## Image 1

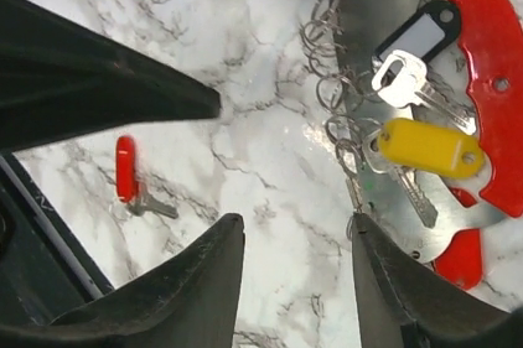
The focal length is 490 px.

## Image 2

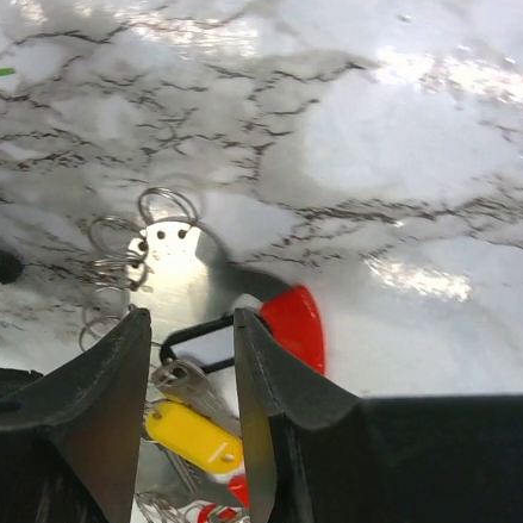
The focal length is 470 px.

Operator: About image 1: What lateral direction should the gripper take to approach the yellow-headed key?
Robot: Right
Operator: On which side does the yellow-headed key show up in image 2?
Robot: Left
